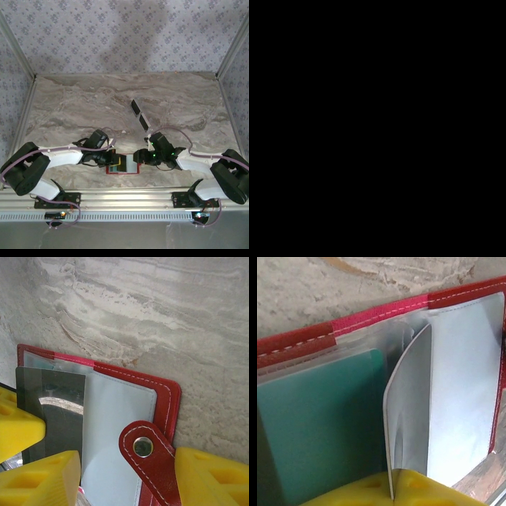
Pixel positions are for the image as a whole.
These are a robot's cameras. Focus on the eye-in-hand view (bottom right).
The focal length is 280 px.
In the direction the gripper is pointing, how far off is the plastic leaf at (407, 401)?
2.0 centimeters

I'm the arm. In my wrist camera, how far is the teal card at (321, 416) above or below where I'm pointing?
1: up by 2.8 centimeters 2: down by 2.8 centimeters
1

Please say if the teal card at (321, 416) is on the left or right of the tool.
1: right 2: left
2

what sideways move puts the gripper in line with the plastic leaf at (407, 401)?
Right by 0.5 centimeters

